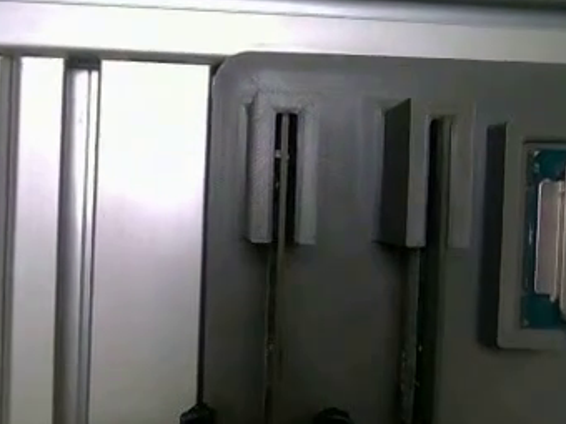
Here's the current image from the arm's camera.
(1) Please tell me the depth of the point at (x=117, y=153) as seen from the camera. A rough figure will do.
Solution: 0.17 m.
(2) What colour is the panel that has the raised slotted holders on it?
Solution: Dark grey
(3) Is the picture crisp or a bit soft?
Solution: A bit soft and grainy
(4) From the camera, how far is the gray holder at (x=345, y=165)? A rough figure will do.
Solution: 0.18 m.
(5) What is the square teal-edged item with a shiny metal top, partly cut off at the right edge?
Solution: Looks like a computer processor chip
